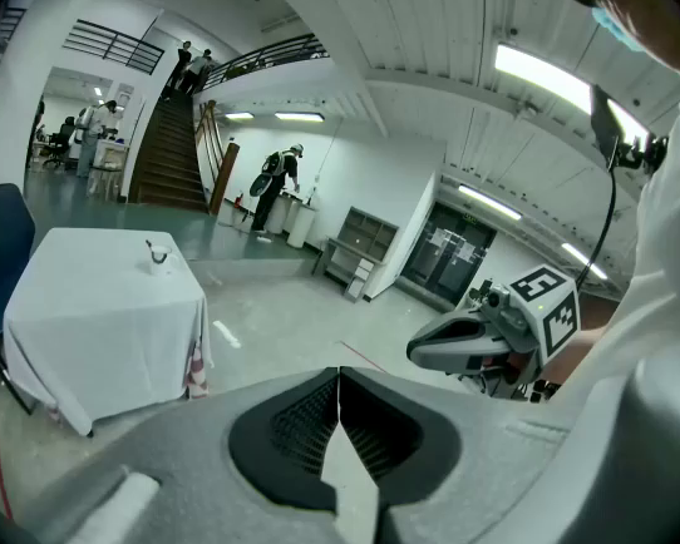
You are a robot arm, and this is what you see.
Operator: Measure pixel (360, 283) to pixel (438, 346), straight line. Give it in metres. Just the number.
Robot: 2.70
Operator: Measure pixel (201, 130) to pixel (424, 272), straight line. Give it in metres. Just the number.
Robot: 6.53
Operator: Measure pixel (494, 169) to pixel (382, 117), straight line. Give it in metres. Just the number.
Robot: 2.04
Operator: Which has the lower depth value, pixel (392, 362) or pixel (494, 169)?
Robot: pixel (392, 362)
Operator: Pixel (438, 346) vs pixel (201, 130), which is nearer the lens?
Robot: pixel (438, 346)
